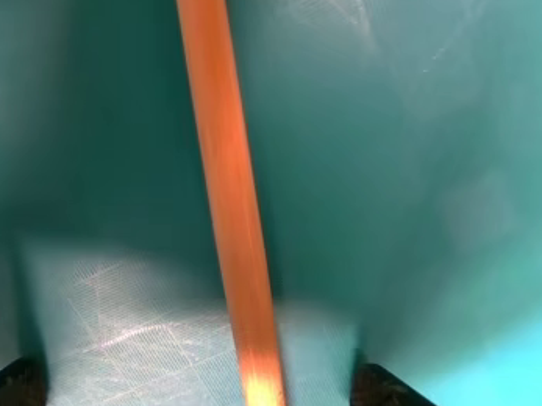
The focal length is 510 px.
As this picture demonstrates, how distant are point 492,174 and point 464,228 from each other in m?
0.01

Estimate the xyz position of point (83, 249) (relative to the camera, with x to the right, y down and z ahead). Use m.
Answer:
(-0.032, 0.008, 0.084)

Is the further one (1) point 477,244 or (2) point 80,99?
(1) point 477,244

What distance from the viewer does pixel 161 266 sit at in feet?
0.29

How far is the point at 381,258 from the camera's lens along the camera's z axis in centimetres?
9.3

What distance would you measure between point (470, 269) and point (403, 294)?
0.01m

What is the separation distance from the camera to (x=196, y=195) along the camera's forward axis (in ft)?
0.27

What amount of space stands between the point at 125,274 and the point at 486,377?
0.246ft

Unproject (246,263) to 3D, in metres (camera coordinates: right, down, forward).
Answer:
(-0.004, 0.010, 0.086)

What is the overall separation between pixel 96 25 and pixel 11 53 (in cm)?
1.3

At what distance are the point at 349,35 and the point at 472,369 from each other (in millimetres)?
70

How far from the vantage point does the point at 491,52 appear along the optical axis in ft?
0.27

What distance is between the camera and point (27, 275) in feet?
0.28

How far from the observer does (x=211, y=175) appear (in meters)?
0.08

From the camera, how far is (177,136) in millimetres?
79

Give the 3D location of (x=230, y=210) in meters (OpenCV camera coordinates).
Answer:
(-0.007, 0.001, 0.082)

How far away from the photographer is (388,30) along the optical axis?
79 mm

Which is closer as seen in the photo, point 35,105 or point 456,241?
point 35,105

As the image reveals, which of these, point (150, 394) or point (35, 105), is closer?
point (35, 105)

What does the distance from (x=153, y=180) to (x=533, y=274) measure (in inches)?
2.80

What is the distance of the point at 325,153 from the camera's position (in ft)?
0.28
